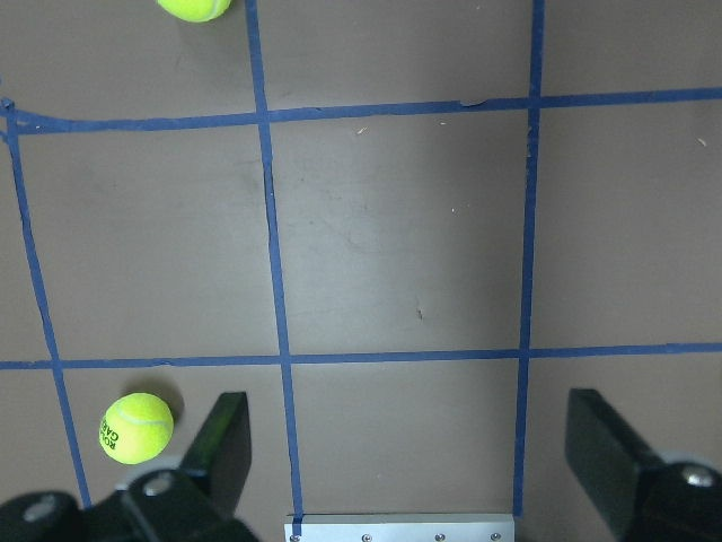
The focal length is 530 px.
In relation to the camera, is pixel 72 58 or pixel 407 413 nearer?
pixel 72 58

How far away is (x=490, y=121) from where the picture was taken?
0.465 m

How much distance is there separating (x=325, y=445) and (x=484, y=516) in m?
0.192

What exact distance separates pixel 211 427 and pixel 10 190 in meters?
0.497

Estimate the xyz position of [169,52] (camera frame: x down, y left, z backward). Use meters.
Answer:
(-0.189, 0.175, -0.459)

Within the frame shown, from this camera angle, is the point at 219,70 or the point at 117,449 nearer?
the point at 219,70

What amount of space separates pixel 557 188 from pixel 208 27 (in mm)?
338

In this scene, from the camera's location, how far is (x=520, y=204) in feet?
1.589

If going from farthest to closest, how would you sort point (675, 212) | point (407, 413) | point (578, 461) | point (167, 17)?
1. point (407, 413)
2. point (675, 212)
3. point (167, 17)
4. point (578, 461)

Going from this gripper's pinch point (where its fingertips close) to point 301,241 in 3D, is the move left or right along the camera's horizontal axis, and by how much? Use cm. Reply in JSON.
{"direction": "left", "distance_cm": 7.7}

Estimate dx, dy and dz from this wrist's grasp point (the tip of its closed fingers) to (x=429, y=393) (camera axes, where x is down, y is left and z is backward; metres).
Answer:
(0.089, -0.049, -0.383)

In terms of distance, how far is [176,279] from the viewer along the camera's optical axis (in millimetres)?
517

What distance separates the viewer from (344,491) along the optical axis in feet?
1.903

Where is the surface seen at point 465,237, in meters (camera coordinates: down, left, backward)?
(-0.030, -0.089, -0.495)

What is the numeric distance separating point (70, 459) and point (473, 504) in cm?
44.8

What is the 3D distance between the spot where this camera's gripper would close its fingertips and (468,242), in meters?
0.352

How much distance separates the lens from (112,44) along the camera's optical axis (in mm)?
458

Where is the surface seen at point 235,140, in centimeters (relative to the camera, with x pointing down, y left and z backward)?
(-11.7, 12.2, -47.8)

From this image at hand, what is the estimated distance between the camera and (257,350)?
21.10 inches

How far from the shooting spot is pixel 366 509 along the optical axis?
1.923 ft

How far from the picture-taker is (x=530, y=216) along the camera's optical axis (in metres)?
0.487

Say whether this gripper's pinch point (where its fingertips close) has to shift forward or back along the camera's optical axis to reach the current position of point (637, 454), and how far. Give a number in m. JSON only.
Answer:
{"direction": "back", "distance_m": 0.050}

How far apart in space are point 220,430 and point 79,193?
0.460 metres

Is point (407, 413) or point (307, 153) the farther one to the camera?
point (407, 413)

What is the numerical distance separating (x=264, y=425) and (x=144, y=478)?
0.484m

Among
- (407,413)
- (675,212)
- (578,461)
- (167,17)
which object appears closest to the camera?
(578,461)

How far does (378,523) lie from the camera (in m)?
0.580
